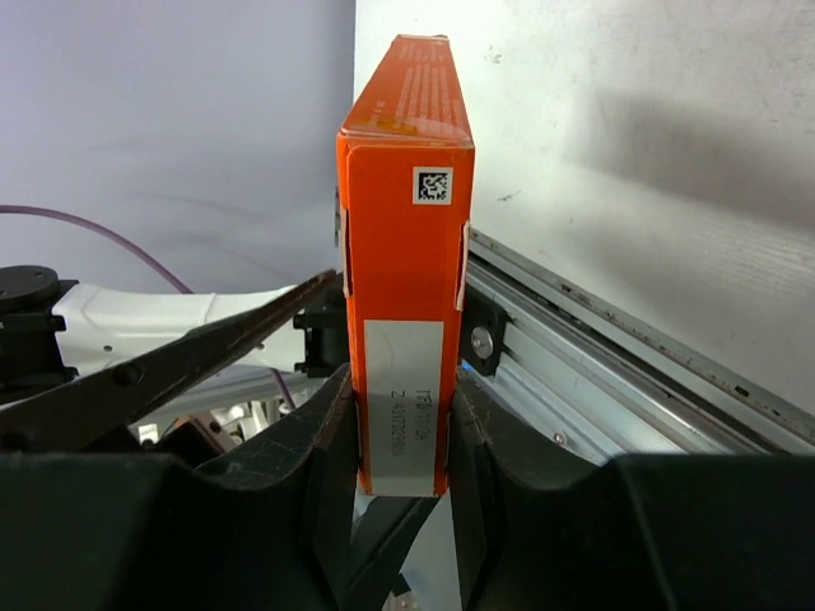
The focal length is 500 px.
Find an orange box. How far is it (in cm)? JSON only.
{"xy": [405, 152], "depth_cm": 8.6}
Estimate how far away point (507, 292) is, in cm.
43.3
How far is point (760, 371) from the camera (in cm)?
24.6
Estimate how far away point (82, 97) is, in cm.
53.8
